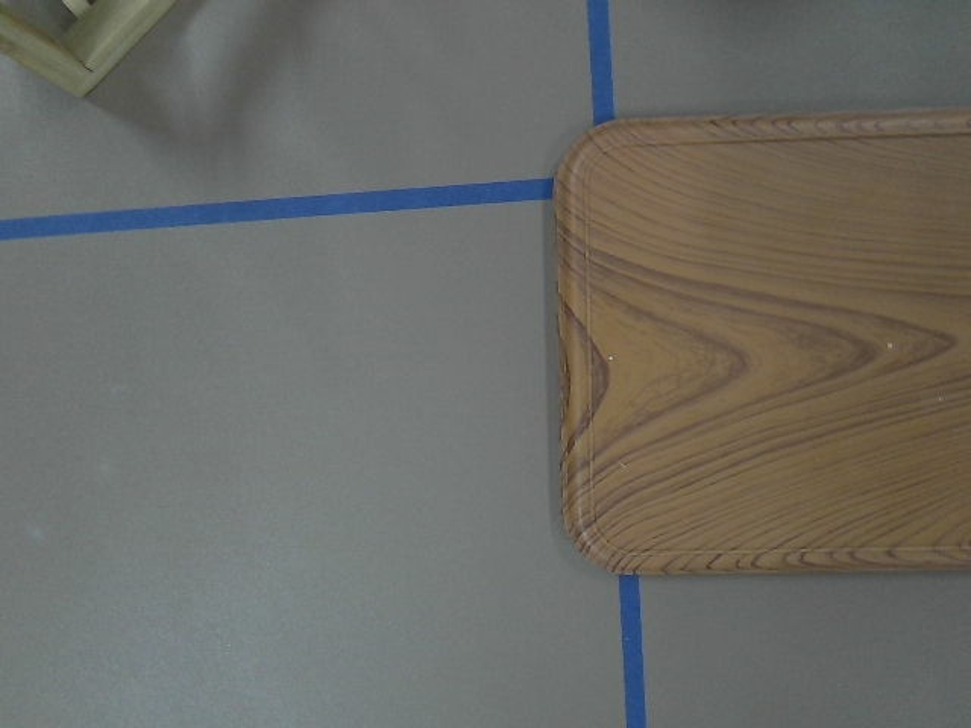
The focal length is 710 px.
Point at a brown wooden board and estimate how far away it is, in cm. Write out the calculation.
Position in the image: (766, 269)
Opposite edges: (762, 117), (769, 568)
Size in the image = √((769 − 762)² + (568 − 117)²) = 451 px
Physical size ≈ 21.2 cm
Depth = focal length × physical size / size in the image = 710 × 21.2 / 451 = 33.4 cm
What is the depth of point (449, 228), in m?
0.343
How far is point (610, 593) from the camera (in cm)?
34.9
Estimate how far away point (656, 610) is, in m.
0.348
